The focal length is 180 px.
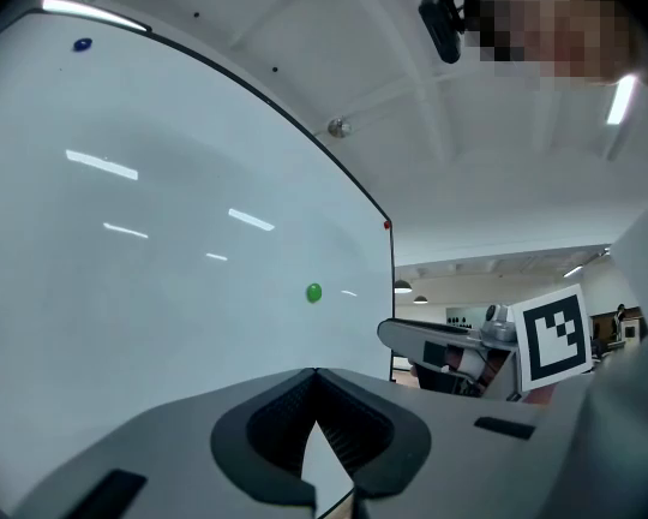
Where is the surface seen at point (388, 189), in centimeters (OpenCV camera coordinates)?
(109.7, -122.2, 296.9)

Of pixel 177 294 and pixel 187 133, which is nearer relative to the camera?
pixel 177 294

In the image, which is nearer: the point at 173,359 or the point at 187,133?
the point at 173,359

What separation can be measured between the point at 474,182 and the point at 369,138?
65.27 inches

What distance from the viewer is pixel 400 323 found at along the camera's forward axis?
167 mm

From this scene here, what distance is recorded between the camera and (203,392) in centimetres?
13.7

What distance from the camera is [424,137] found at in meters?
2.079

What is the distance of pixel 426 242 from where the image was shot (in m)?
2.331

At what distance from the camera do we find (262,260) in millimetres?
232

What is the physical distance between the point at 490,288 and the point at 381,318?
22.252ft

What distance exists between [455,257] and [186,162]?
2599mm

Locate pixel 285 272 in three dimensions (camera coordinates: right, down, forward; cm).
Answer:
(-5.6, 1.8, 25.7)

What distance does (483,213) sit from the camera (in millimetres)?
1989

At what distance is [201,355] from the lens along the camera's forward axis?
148 mm

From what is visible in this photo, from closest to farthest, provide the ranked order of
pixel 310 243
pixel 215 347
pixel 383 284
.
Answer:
pixel 215 347 → pixel 310 243 → pixel 383 284

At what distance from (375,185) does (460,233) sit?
5.110 ft

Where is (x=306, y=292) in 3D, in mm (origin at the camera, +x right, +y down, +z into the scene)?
(-28, 52, 281)

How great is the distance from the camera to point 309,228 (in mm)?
314

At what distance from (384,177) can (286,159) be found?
293.4 centimetres

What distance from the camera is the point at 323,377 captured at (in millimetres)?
89

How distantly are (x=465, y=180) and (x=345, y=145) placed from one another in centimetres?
183.7

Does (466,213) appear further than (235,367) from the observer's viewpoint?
Yes

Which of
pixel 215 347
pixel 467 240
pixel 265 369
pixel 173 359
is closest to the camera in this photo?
pixel 173 359
